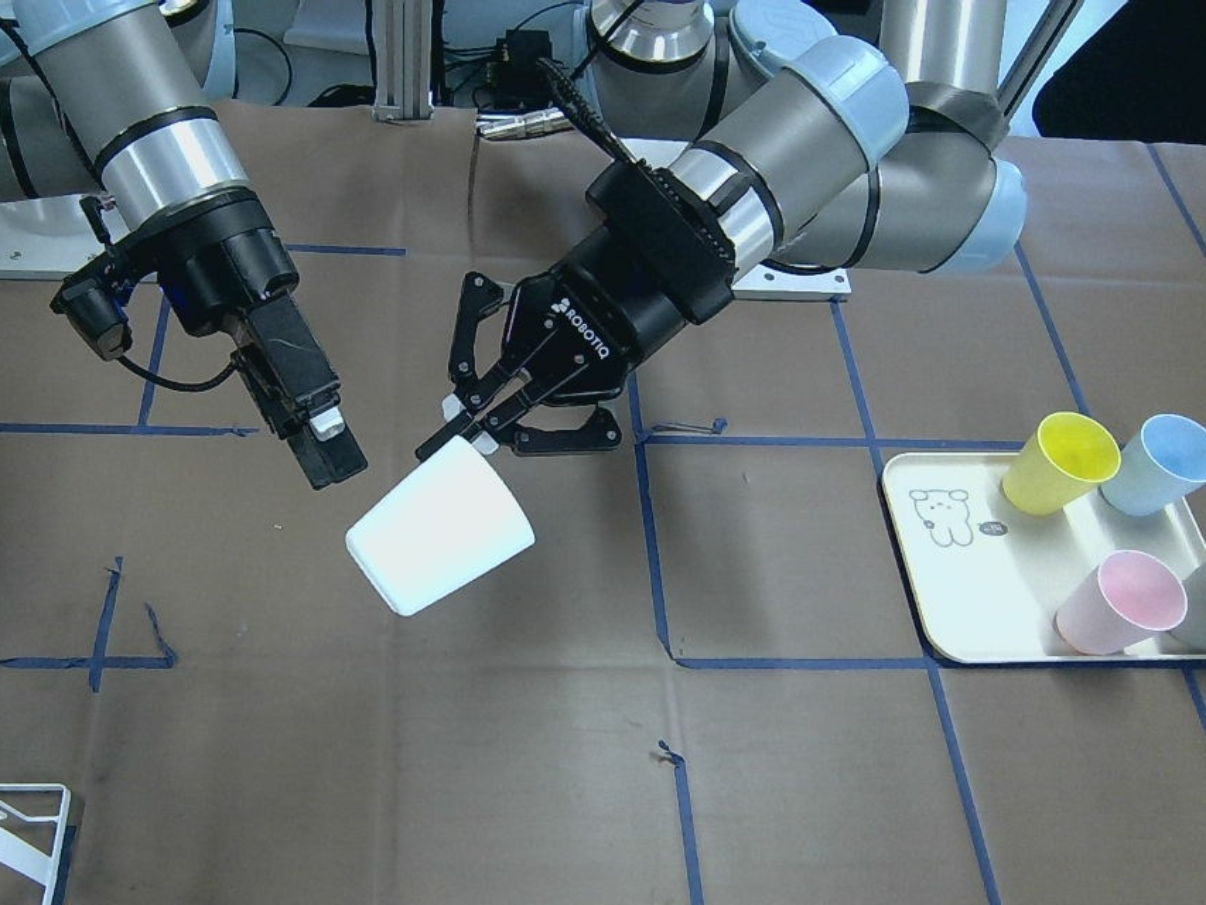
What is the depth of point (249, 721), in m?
0.824
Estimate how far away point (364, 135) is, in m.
1.175
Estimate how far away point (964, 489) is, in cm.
96.8
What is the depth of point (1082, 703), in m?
0.867
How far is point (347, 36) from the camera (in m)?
2.281
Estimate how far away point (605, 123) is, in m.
0.968
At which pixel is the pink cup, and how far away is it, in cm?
(1133, 597), 87.4 cm
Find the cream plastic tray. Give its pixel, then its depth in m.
(988, 580), 0.920 m
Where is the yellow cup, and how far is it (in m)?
(1066, 457), 0.937 m
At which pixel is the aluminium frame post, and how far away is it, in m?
(402, 28), 1.090 m
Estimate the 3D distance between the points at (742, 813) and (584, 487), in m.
0.329
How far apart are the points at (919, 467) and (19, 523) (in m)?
0.867
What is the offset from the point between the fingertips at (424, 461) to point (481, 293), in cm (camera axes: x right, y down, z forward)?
3.1, -9.2, -0.7
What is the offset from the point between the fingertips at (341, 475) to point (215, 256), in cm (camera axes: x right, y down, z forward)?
-6.2, -11.8, -5.2
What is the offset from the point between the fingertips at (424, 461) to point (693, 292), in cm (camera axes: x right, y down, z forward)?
13.2, -7.7, -7.6
